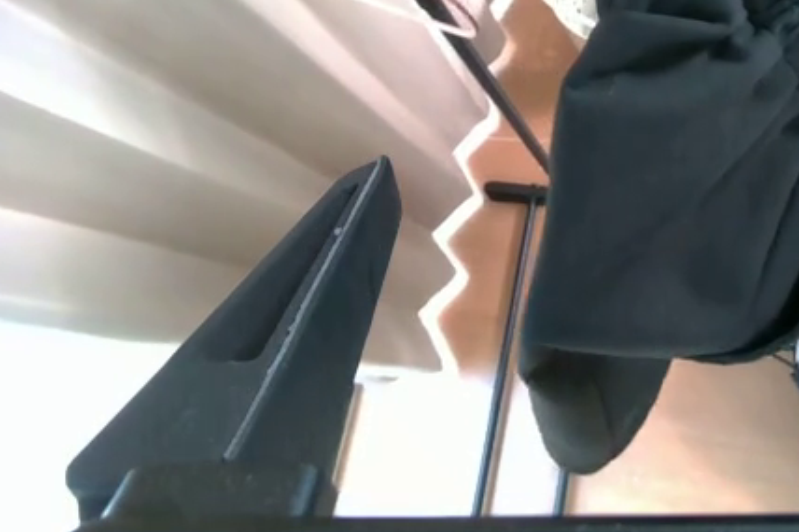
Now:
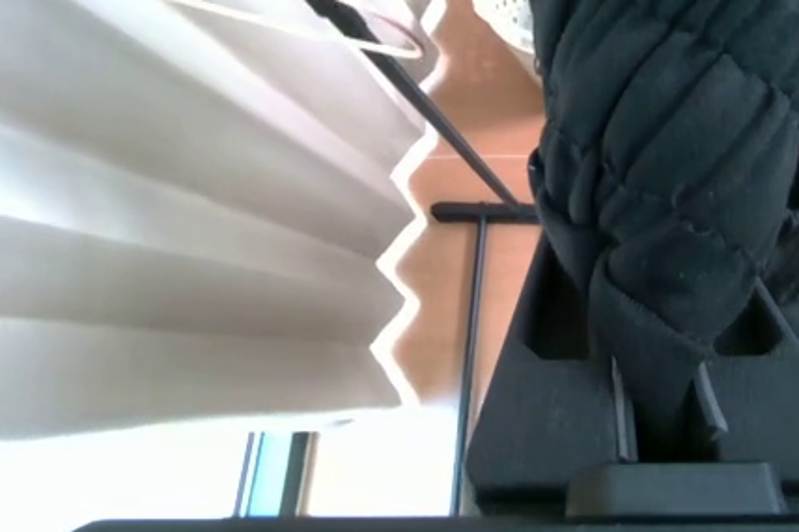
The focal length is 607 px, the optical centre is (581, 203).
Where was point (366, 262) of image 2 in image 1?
[424, 232]
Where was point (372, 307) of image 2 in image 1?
[425, 274]
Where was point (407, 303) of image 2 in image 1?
[457, 275]
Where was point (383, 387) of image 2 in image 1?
[427, 351]
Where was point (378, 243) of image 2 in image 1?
[435, 215]
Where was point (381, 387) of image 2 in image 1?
[425, 350]
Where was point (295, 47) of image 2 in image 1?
[375, 21]
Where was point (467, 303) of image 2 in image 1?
[513, 281]
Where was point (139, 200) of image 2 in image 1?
[230, 146]
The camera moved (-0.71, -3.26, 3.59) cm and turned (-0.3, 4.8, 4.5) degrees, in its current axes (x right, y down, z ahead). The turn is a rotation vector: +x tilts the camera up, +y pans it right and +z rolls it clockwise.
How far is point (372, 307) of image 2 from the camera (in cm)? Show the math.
Same point in image 1: (425, 274)
Lens distortion: small
Without the rotation = (425, 274) rotated by (0.3, -4.8, -4.5) degrees = (376, 287)
Parallax in y = 287 - 307 = -20 px
Pixels from centre = 287 - 203 = 84 px
Depth = (focal length × move down - pixels from centre × move ahead) / parallax = (607 × (-3.26) - 84 × 3.59) / (-20) = (-1978.82 - 301.56) / (-20) = -2280.38 / (-20) = 114.0 cm
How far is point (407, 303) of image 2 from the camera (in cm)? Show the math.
Same point in image 1: (457, 275)
Lens distortion: small
Without the rotation = (457, 275) rotated by (0.3, -4.8, -4.5) degrees = (409, 285)
Parallax in y = 285 - 303 = -18 px
Pixels from centre = 285 - 203 = 82 px
Depth = (focal length × move down - pixels from centre × move ahead) / parallax = (607 × (-3.26) - 82 × 3.59) / (-18) = (-1978.82 - 294.38) / (-18) = -2273.2 / (-18) = 126.3 cm
